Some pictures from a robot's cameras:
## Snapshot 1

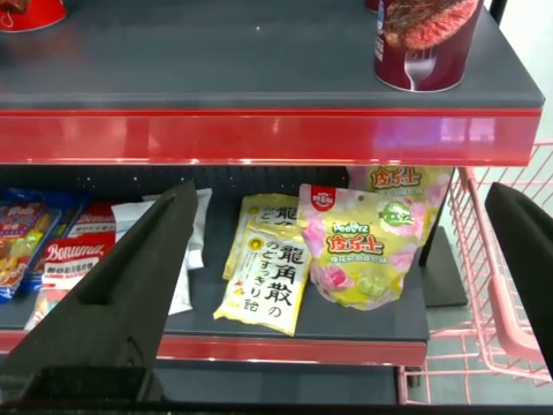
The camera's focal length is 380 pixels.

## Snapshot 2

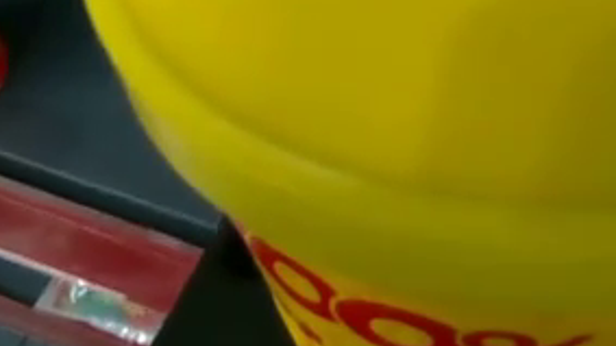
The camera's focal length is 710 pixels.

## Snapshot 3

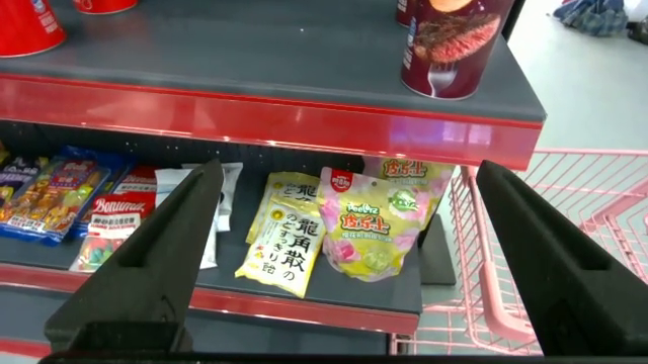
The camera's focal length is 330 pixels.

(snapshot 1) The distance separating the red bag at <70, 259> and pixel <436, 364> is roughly 89.8 cm.
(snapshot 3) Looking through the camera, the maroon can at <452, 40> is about 23.5 cm away.
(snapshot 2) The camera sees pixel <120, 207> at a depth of 29.4 cm.
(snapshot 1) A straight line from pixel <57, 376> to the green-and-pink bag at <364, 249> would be 48.3 cm long.
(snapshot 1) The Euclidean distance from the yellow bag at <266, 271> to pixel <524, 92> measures 47.0 cm.
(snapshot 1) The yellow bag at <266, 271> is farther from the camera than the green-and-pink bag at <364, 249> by 11.1 cm.
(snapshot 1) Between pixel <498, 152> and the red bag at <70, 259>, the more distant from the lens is the red bag at <70, 259>.
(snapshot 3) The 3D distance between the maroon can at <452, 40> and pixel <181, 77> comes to 21.5 cm.
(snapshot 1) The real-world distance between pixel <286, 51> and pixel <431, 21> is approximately 12.8 cm.
